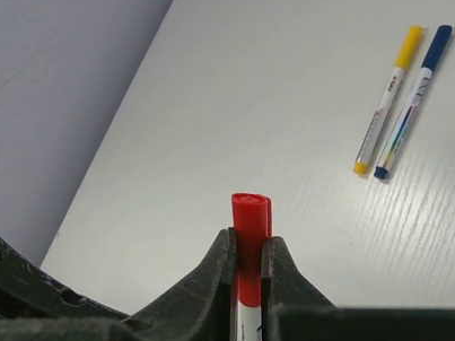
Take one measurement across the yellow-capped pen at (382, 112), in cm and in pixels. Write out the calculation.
True size: about 14.2 cm
Edge pixels: (358, 174), (417, 26)
Apparent size = sqrt((417 - 358)^2 + (174 - 26)^2) = 159 px
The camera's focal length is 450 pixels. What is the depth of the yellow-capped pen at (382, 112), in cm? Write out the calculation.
Depth = focal length * true size / apparent size = 450 * 14.2 / 159 = 40.2 cm
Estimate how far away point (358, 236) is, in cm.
35.0
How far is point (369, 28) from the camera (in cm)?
43.1
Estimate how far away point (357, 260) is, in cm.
34.3
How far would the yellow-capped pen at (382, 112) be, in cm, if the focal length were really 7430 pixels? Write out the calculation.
Depth = focal length * true size / apparent size = 7430 * 14.2 / 159 = 663.6 cm
